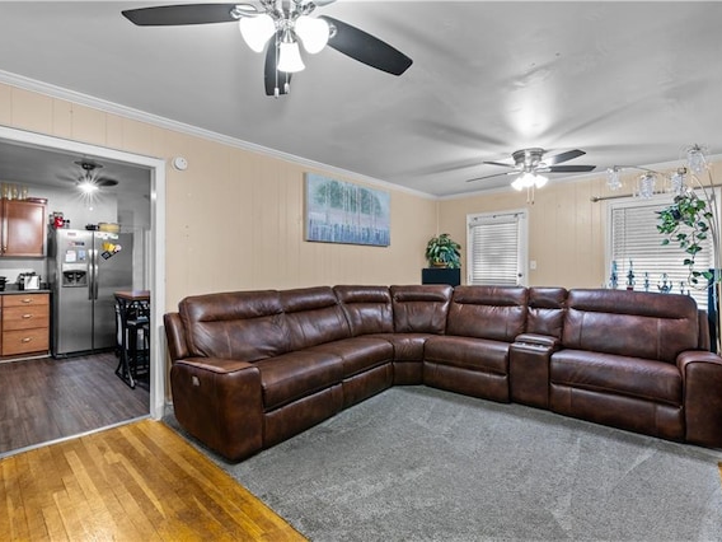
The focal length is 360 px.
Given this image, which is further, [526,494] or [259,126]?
[259,126]

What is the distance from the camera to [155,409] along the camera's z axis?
9.88ft

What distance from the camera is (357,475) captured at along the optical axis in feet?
7.24

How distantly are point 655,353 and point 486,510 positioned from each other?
2.28 metres

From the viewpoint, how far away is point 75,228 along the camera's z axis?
5708 millimetres

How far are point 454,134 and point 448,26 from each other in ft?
5.43

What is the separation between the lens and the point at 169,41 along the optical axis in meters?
2.00

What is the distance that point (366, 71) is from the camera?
2.36m

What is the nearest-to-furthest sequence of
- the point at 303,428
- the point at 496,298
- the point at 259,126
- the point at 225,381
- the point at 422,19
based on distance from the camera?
the point at 422,19
the point at 225,381
the point at 303,428
the point at 259,126
the point at 496,298

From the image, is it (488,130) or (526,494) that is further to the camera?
(488,130)

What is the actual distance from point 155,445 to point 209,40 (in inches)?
105

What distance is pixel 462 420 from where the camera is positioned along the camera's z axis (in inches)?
120

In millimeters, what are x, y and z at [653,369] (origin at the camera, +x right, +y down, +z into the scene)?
(2191, 739, 2790)

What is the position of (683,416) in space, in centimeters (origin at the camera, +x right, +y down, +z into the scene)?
(227, 103, 263)

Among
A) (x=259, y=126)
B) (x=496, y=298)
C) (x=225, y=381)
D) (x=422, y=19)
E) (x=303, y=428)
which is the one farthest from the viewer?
(x=496, y=298)

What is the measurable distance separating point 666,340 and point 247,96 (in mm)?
3909

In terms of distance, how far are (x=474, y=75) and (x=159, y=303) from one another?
9.81ft

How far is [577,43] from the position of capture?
6.85ft

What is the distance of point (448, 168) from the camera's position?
4718 millimetres

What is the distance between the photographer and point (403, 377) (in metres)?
3.90

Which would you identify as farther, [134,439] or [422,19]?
[134,439]

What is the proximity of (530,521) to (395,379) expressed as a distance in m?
2.13

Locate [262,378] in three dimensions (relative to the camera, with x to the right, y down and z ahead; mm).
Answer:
(-687, 746, 2512)
